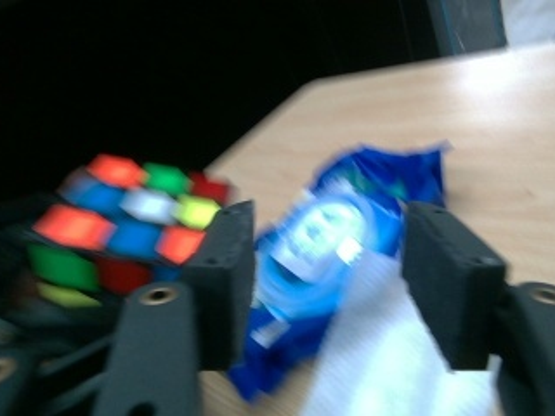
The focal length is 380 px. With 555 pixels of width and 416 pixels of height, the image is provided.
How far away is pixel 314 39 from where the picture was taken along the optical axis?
1417mm

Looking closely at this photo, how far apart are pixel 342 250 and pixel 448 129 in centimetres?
18.4

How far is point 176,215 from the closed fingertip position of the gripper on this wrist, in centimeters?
6.3

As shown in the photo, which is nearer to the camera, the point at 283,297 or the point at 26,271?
the point at 26,271

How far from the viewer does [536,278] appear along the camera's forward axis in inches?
7.70

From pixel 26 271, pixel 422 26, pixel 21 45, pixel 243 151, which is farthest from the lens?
pixel 422 26

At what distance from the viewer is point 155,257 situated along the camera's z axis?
128 millimetres

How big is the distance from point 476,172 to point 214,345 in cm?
27.3

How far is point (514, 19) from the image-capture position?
2030 millimetres

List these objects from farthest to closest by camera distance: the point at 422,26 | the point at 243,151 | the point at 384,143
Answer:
the point at 422,26
the point at 243,151
the point at 384,143

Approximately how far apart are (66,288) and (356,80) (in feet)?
1.730

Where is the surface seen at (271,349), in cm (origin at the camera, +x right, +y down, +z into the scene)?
(-0.3, 7.6, 20.4)

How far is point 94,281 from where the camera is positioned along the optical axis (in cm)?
13.1

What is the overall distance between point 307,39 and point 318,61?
9.1 cm

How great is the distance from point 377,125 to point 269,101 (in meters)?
0.990

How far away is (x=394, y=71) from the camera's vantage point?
527 mm

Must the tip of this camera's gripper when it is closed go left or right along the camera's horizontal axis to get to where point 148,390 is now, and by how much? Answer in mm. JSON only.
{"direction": "left", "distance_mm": 31}

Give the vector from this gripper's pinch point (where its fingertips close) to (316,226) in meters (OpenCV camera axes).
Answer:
(0.013, 0.007, 0.163)

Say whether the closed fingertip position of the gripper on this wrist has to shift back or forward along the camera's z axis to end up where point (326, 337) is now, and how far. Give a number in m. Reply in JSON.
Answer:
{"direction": "forward", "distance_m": 0.098}

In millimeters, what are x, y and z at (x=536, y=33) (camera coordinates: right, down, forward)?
(1281, -862, 1774)

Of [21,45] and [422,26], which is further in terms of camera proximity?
[422,26]

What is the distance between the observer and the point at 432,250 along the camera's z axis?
79 mm

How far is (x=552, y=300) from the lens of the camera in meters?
0.061

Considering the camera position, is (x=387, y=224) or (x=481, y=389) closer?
(x=481, y=389)

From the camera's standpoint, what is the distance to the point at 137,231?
0.441ft

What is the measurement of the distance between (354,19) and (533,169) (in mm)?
1228

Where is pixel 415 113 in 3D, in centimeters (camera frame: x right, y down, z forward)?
(15.0, -10.3, 40.2)
